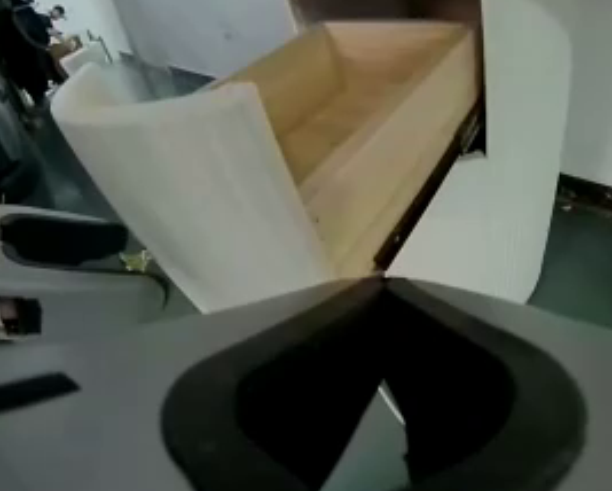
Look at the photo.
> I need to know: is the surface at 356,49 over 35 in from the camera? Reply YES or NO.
NO
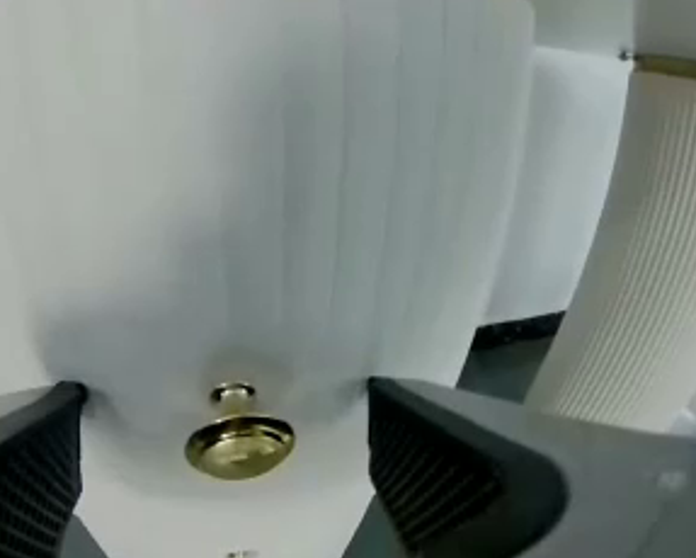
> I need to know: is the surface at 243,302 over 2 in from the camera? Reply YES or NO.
YES
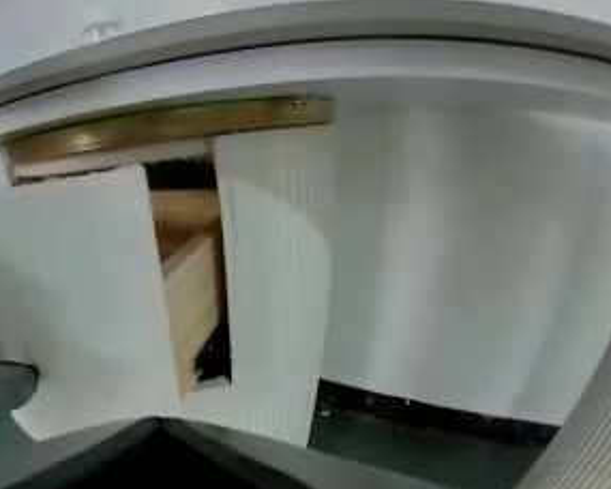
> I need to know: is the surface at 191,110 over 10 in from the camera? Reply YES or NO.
NO
